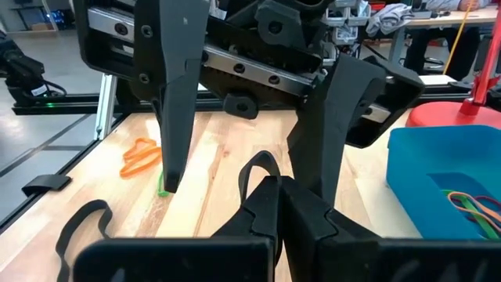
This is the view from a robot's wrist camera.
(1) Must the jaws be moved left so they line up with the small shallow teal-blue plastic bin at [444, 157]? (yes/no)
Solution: no
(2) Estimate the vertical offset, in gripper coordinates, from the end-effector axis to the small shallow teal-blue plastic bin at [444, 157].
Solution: 7.8 cm down
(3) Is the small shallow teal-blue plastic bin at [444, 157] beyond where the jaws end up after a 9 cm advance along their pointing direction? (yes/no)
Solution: yes
